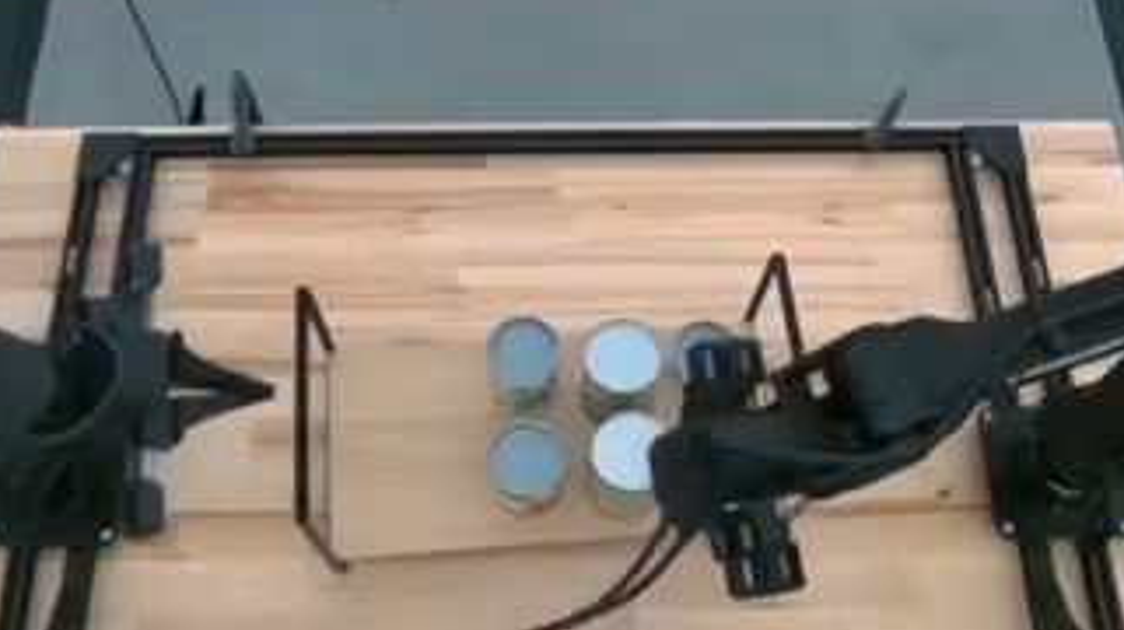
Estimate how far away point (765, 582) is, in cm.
75.7
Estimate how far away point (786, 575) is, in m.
0.764
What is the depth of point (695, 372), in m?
0.792
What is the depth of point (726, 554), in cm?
76.4
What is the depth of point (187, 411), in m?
0.689
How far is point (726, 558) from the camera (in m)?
0.764
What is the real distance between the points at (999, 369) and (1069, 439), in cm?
32.0
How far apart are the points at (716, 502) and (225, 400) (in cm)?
31.5
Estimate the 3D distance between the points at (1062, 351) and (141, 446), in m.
0.546
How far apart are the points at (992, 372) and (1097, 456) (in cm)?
32.9
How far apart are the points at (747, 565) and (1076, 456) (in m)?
0.318
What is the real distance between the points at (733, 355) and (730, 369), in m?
0.011
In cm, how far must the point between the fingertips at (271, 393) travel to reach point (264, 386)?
1.0
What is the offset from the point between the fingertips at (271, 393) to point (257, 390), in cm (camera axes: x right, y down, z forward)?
-0.7, -0.3, -0.9
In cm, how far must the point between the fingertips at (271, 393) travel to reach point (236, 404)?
2.9
